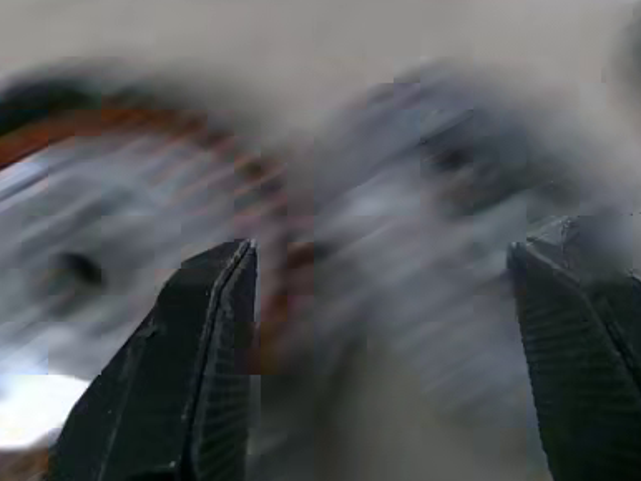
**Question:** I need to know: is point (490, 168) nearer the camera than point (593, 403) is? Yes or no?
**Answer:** no

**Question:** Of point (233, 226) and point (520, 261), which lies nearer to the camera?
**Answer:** point (520, 261)

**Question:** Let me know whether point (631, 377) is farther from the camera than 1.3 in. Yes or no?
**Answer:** yes

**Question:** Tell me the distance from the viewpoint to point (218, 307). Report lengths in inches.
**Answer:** 3.1 in

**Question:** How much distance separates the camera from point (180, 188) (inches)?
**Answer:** 5.4 in

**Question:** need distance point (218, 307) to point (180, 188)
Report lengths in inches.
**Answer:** 2.5 in

